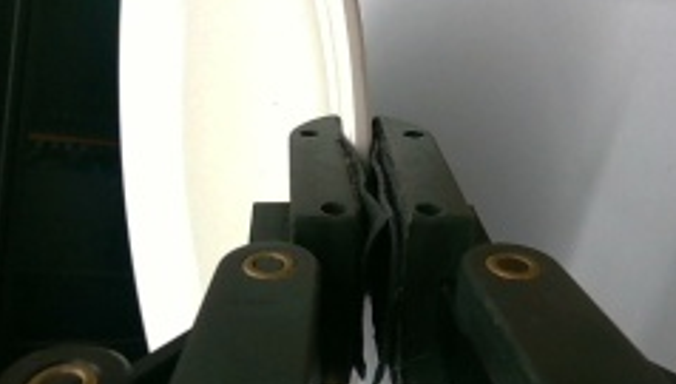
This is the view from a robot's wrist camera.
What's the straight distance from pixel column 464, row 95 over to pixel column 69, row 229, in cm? Approximately 103.2cm.
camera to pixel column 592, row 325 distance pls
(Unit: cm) Approximately 6.7cm.
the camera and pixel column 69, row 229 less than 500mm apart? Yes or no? No.
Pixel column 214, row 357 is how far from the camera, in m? Approximately 0.062m.
